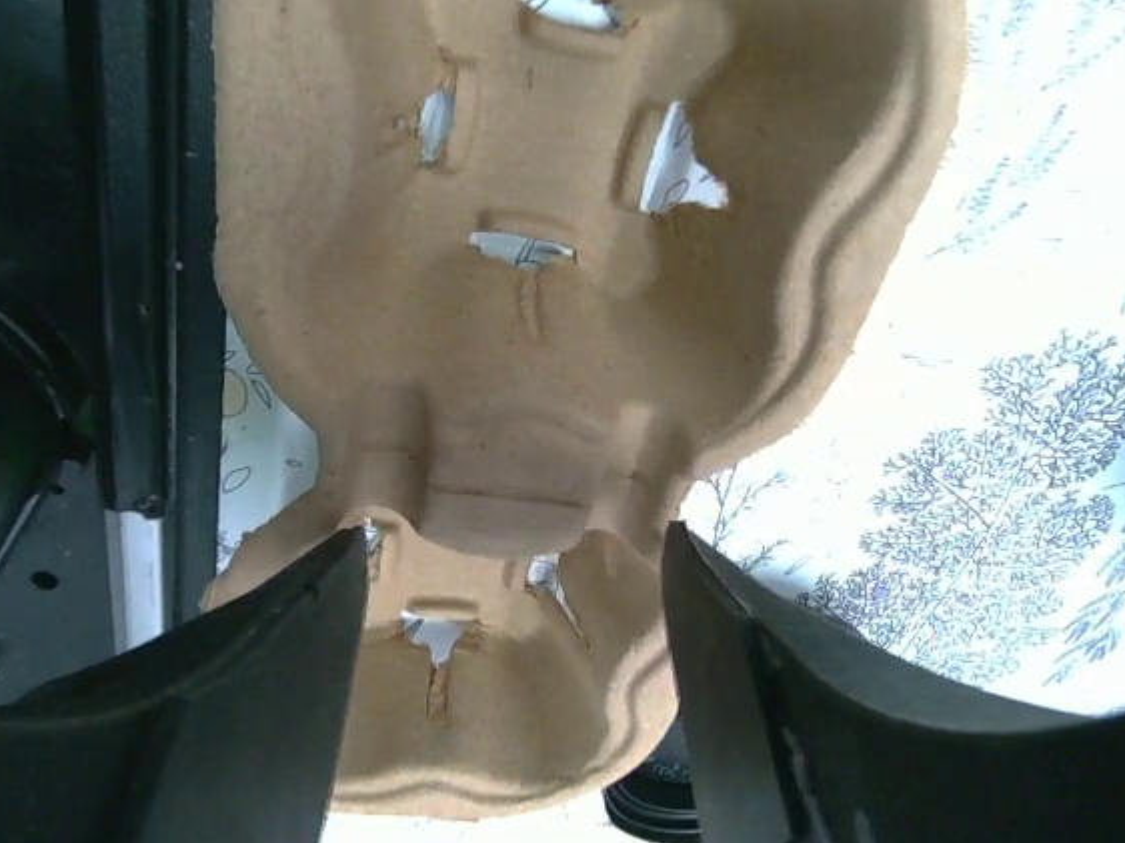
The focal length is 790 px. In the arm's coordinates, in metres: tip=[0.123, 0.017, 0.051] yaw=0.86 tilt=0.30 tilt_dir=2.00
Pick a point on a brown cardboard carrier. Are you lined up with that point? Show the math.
Brown cardboard carrier: at (509, 415)
Spot straight below the gripper: (513, 540)
Gap right in the image ≈ -0.001 m
Gap up in the image ≈ 0.028 m
Image right, in the arm's axes = (cos(yaw), sin(yaw)) = (cos(0.86), sin(0.86)) = (0.652, 0.758)
Image up, in the arm's axes = (-sin(yaw), cos(yaw)) = (-0.758, 0.652)
Move = gap right · image right + gap up · image up = -0.001 · (0.652, 0.758) + 0.028 · (-0.758, 0.652) = (-0.022, 0.017) m
Target = tip + move = (0.123, 0.017) + (-0.022, 0.017) = (0.101, 0.034) m
Distance to move = √((-0.022)² + 0.017²) = 0.028 m
Lined up (within 0.02 m)? 0.028 ≥ 0.02, so no
